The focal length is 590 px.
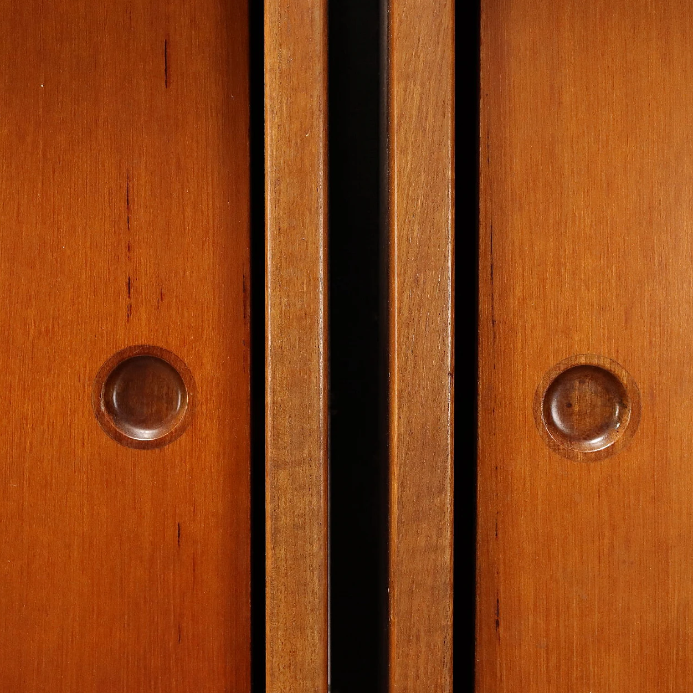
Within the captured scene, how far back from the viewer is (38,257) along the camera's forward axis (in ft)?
1.15

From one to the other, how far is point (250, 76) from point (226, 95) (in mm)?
19

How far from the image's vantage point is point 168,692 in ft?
1.15

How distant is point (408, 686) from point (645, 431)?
0.66ft

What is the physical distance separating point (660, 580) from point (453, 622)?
0.41 ft

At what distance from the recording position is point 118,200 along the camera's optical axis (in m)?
0.35

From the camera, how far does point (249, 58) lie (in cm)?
35

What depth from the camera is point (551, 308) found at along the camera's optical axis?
348mm

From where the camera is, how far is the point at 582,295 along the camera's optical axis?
0.35 metres

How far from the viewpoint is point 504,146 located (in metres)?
0.34

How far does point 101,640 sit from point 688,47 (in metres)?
0.50

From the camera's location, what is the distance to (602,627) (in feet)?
1.14

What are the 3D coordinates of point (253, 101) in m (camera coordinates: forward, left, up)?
(0.36, 0.06, 0.15)

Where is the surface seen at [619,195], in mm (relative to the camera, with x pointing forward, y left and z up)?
(348, -162, 90)

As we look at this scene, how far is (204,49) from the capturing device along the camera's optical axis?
1.15ft

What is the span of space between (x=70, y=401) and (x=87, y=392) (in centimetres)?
1

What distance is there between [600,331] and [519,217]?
0.27 feet

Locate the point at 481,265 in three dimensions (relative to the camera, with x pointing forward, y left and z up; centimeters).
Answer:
(35, -8, 5)
